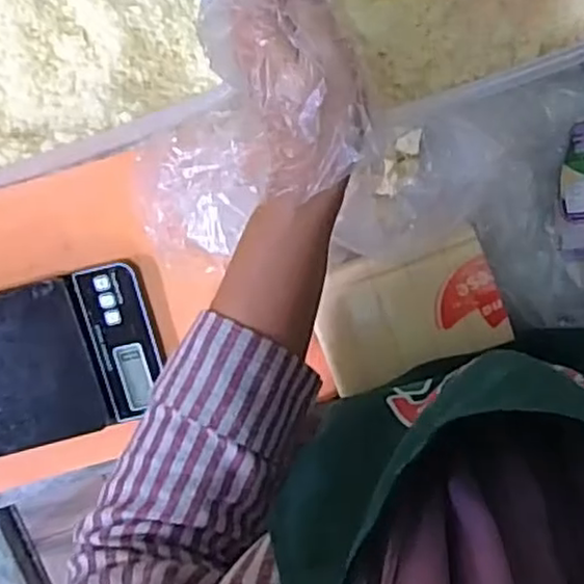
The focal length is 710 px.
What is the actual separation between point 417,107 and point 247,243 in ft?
0.51

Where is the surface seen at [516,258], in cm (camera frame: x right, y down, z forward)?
(17.8, -2.7, 53.6)

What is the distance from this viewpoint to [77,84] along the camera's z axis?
0.54 metres

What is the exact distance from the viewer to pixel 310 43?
34.4cm

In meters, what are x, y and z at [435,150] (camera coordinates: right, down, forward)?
(0.116, -0.112, 0.547)

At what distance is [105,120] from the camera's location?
1.662ft

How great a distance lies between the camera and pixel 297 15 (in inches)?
13.77

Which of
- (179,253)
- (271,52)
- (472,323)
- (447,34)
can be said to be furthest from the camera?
(179,253)

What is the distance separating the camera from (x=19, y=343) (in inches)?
23.57

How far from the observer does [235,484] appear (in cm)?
37.8

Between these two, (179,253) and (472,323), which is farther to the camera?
(179,253)

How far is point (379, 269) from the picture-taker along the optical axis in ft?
1.70

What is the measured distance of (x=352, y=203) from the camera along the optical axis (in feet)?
1.59

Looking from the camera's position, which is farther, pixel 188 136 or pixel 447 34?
pixel 188 136

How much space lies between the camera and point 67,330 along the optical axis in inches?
23.24

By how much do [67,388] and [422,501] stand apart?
400mm

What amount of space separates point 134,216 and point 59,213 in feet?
0.20

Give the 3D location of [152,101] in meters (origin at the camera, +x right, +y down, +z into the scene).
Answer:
(-0.098, -0.138, 0.525)

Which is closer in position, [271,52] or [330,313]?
[271,52]

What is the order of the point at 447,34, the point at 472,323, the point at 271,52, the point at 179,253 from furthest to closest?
the point at 179,253 → the point at 472,323 → the point at 447,34 → the point at 271,52

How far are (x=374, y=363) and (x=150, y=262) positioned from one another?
20.7 centimetres

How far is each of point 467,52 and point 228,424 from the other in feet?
0.89

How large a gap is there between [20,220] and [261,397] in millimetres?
318
